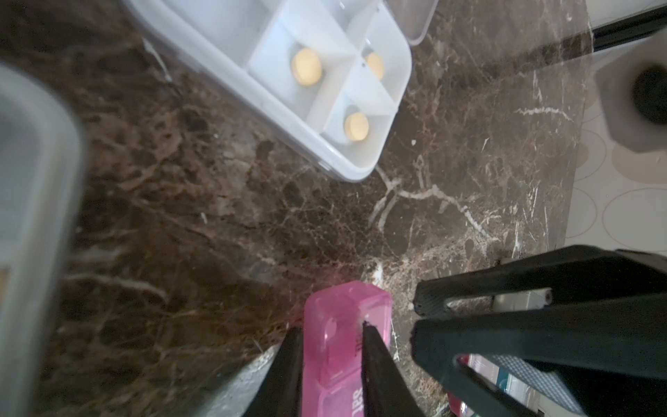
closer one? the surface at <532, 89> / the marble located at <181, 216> the marble located at <181, 216>
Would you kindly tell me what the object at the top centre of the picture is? It is a white tray divided into compartments, with small pale round pieces in some of them.
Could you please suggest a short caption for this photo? Robot gripper above a dark marbled surface
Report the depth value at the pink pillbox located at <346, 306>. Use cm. 9.2 cm
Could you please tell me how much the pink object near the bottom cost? I'm afraid I can't tell its price from the photo.
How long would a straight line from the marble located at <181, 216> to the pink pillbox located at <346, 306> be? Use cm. 6.6 cm
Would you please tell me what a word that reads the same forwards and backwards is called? A palindrome
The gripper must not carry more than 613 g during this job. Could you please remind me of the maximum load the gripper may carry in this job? 613 g
